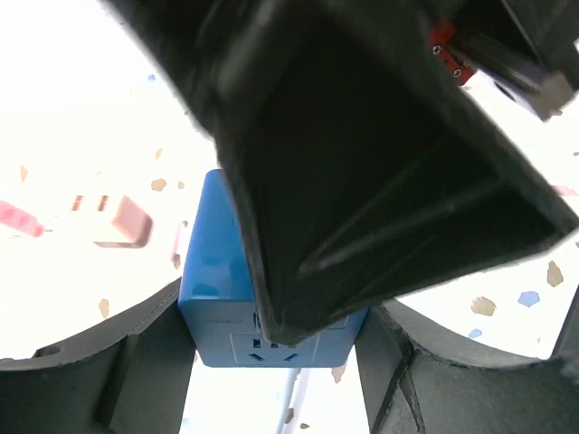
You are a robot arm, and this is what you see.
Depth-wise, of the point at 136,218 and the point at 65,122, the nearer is the point at 136,218.
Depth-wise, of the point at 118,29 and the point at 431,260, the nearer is the point at 431,260.
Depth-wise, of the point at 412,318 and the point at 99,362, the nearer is the point at 99,362.
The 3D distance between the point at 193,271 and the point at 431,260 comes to 7.1 centimeters.
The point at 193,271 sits 10.7 centimeters from the camera.
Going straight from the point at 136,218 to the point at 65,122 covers 18.2 centimeters.
